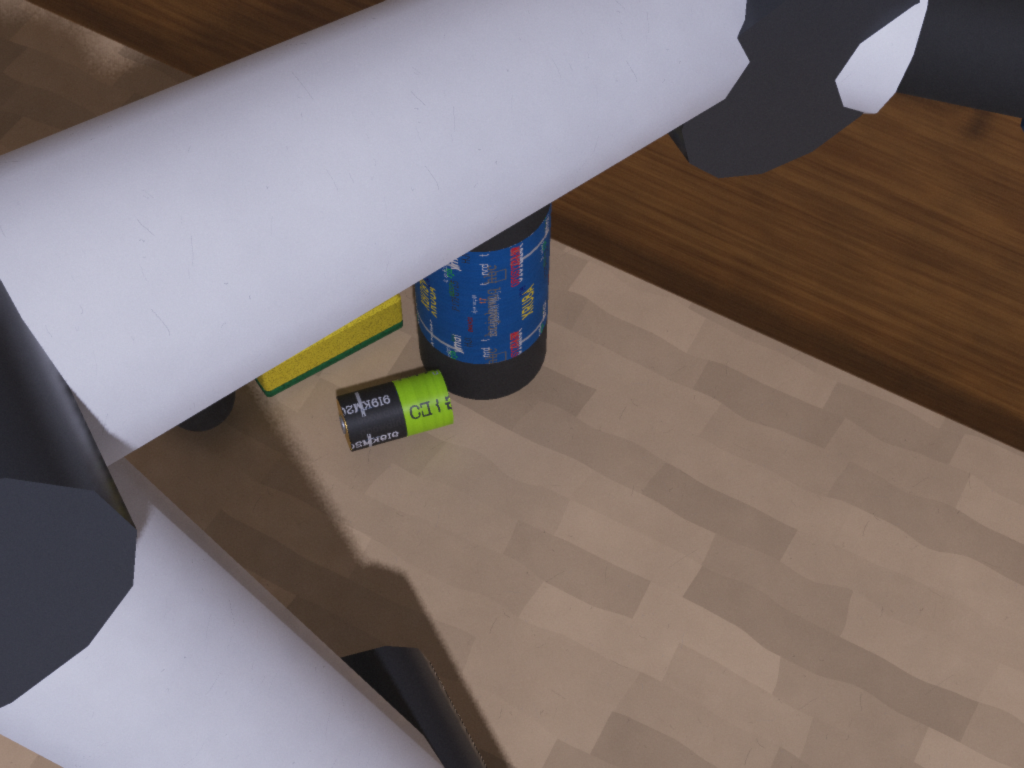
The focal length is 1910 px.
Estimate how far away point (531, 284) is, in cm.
104.1
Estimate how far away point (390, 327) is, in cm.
114.1
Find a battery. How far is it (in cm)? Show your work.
Pixel: (395, 410)
Endpoints: (341, 424), (448, 395)
Size in pixels = sqrt((448 - 341)**2 + (424 - 395)**2) = 111 px
Physical size ~ 6.3 cm
Distance from the camera = focal length * physical size / size in pixels = 1910 * 6.3 / 111 = 108.4 cm
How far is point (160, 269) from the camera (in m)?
0.468
